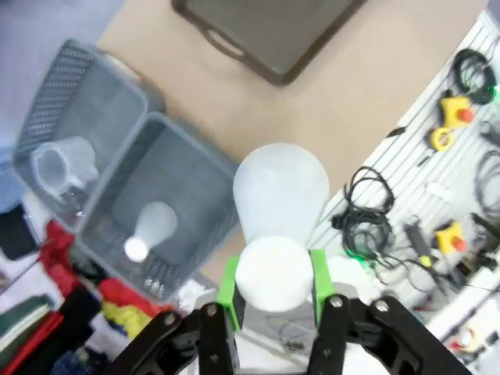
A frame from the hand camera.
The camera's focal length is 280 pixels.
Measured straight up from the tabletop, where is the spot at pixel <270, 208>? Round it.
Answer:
39 centimeters
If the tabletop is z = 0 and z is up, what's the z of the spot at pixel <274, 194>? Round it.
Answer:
37 centimeters
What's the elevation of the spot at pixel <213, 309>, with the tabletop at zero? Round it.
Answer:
46 centimeters
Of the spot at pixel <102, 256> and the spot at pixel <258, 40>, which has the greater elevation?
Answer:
the spot at pixel <102, 256>
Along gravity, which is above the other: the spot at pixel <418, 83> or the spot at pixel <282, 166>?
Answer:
the spot at pixel <282, 166>
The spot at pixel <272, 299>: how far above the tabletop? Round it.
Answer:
44 centimeters
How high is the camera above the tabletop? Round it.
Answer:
55 centimeters
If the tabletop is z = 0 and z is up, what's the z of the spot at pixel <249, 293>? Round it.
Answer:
44 centimeters
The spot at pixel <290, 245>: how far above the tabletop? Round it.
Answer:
43 centimeters
